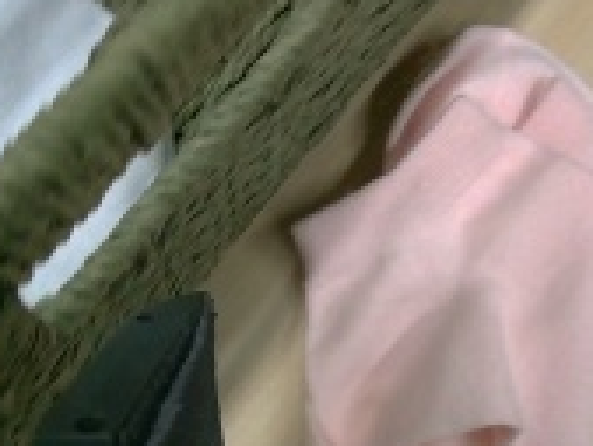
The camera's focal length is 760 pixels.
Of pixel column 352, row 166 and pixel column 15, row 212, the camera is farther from pixel column 352, row 166.
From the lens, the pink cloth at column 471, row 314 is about 8 inches away.
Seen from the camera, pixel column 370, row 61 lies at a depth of 8 inches.
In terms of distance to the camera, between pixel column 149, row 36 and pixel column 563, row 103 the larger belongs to pixel column 563, row 103.
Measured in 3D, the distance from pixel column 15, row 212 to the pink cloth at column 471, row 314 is 6 inches.
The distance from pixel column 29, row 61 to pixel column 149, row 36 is 5 inches.
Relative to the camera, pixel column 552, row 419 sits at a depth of 8 inches.
